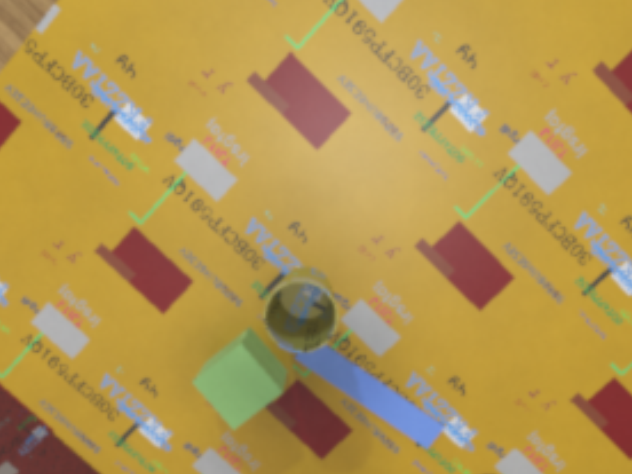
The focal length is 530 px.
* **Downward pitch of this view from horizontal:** 85°
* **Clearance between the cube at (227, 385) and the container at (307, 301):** 2.8 cm
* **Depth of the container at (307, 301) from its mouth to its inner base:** 7.3 cm
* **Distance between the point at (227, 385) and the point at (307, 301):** 8.6 cm
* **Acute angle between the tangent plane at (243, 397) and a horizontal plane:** 0°
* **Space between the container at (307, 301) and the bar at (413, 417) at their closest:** 1.3 cm
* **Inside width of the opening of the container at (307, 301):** 4.4 cm
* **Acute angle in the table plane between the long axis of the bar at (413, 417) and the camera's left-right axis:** 35°
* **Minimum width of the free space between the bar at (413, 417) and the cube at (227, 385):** 1.2 cm
